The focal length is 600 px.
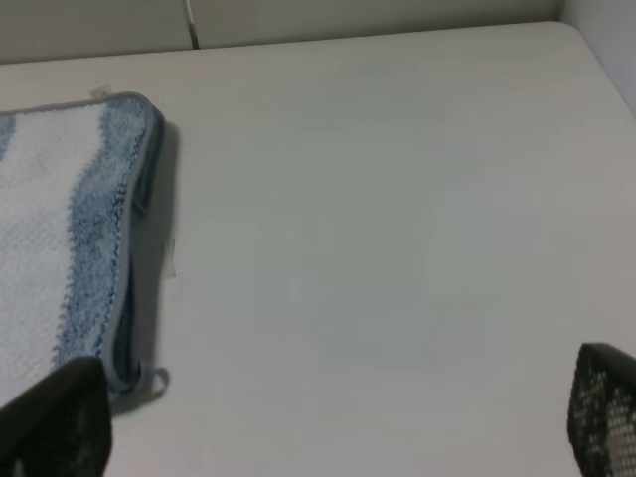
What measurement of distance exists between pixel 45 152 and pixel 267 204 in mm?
204

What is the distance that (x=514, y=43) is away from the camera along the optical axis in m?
0.64

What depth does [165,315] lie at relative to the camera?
1.441 feet

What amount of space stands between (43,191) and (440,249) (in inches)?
12.85

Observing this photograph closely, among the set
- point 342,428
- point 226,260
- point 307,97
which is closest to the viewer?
point 342,428

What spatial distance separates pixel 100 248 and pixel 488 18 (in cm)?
47.8

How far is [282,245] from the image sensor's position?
476 millimetres

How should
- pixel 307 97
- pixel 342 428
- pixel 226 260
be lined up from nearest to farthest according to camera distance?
pixel 342 428
pixel 226 260
pixel 307 97

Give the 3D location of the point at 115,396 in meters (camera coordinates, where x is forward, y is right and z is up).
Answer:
(0.399, -0.134, -0.102)

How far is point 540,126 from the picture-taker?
554mm

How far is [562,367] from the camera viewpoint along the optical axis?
0.40 m

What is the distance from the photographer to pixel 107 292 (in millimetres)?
425

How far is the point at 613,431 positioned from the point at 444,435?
11.72 inches

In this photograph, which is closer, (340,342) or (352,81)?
(340,342)

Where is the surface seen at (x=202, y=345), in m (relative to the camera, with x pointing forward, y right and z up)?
(0.423, -0.083, -0.073)

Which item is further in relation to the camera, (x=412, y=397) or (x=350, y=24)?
(x=350, y=24)

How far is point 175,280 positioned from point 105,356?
88 mm

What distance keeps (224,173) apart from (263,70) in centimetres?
15.0

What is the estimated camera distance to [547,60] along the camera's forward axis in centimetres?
61.6

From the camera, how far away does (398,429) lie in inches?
15.02

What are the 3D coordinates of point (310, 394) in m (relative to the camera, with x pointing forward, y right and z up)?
(0.398, -0.007, -0.101)

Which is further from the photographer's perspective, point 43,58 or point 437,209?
point 43,58

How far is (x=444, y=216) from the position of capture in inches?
19.30
